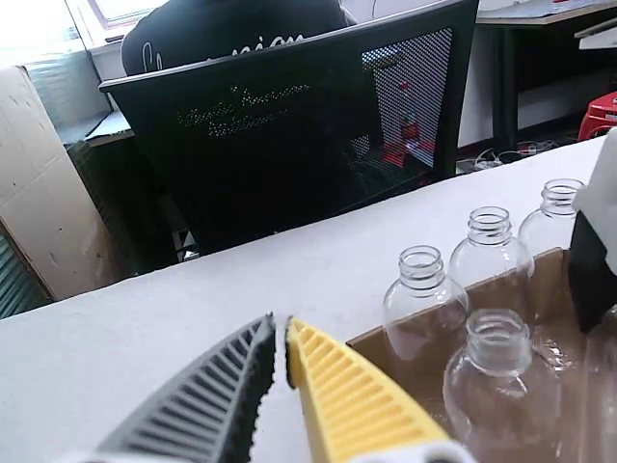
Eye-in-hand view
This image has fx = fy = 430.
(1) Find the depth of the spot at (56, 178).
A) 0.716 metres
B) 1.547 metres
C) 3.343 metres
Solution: B
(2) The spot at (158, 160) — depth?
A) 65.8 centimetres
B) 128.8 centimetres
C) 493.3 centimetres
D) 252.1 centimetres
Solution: A
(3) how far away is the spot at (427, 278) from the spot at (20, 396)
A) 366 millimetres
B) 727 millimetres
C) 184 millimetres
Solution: A
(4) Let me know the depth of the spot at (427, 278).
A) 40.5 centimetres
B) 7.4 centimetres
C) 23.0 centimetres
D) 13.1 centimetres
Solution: C
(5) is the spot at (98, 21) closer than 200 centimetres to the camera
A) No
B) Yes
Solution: A
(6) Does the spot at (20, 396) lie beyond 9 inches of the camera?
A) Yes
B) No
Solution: A
